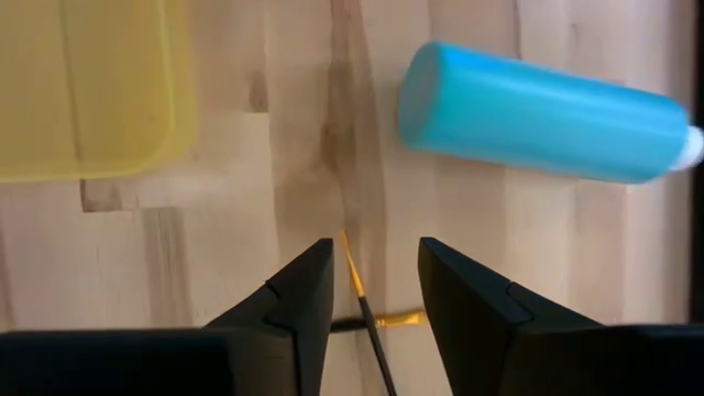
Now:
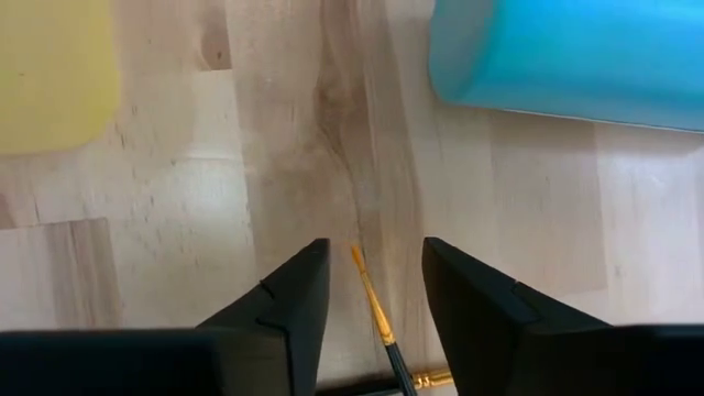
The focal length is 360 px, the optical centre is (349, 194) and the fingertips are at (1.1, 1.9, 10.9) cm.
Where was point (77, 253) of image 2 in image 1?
[162, 229]
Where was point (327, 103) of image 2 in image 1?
[329, 137]
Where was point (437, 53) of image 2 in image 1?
[403, 110]
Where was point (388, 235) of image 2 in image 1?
[364, 225]
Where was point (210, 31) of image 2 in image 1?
[255, 86]
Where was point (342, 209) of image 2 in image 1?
[335, 208]
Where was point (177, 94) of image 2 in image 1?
[231, 127]
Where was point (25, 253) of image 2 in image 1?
[129, 227]
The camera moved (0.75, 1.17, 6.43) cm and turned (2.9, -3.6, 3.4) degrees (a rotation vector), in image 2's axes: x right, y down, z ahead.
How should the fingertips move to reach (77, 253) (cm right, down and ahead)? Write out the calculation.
Same point in image 1: (162, 229)
Lens distortion: small
Corrected for the turn = (162, 229) rotated by (-2.9, 3.6, -3.4) degrees = (192, 256)
Parallax in x = 192 - 77 = 115 px
Pixels from centre = 192 - 349 = -157 px
Depth = (focal length * move right - pixels from centre * move ahead) / parallax = (360 * 0.75 - (-157) * 6.43) / 115 = (270 - (-1009.51)) / 115 = 1279.51 / 115 = 11.1 cm
Right of the camera = (x - centre x) * depth / focal length = (77 - 349) * 11.1 / 360 = -8.4 cm
Down from the camera = (y - centre y) * depth / focal length = (253 - 194) * 11.1 / 360 = 1.8 cm
From the fingertips = (right, down, depth) - fingertips = (-8.4, 1.8, 11.1) - (1.1, 1.9, 10.9) = (-9.5, -0.1, 0.2) cm
If I closed now, would that point be between the fingertips? no
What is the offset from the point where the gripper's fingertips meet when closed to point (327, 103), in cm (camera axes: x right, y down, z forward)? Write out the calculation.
Same point in image 1: (329, 137)
Lens distortion: small
Corrected for the turn = (329, 137) rotated by (-2.9, 3.6, -3.4) degrees = (349, 156)
Parallax in y = 156 - 103 = 53 px
Pixels from centre = 156 - 194 = -38 px
Depth = (focal length * move down - pixels from centre * move ahead) / parallax = (360 * 1.17 - (-38) * 6.43) / 53 = (421.2 - (-244.34)) / 53 = 665.54 / 53 = 12.6 cm
Right of the camera = (x - centre x) * depth / focal length = (327 - 349) * 12.6 / 360 = -0.8 cm
Down from the camera = (y - centre y) * depth / focal length = (103 - 194) * 12.6 / 360 = -3.2 cm
From the fingertips = (right, down, depth) - fingertips = (-0.8, -3.2, 12.6) - (1.1, 1.9, 10.9) = (-1.9, -5.1, 1.7) cm
If I closed now, would that point be between the fingertips? no
